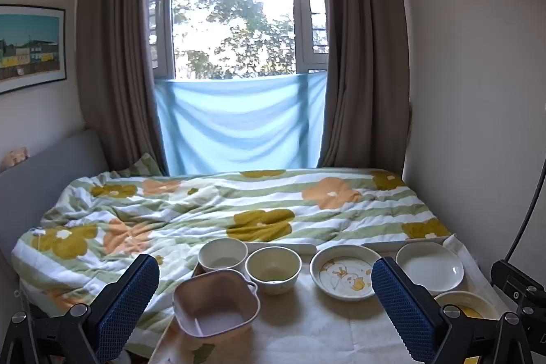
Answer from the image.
In the camera's frame, moving the cream bowl at pixel (274, 269) to where the yellow cartoon plate at pixel (467, 305) is takes 395 mm right, 64 mm down and 178 mm back.
Moving the plain white plate at pixel (429, 267) over to the white bowl at pixel (222, 255) requires a horizontal shift in the frame to the left.
To place the white bowl at pixel (222, 255) at the duck-print deep plate at pixel (344, 271), the robot would have to move it horizontally to the right in the image.
The yellow cartoon plate at pixel (467, 305) lies, in relation to the pink square bowl at pixel (216, 308), on the right side of it in the image.
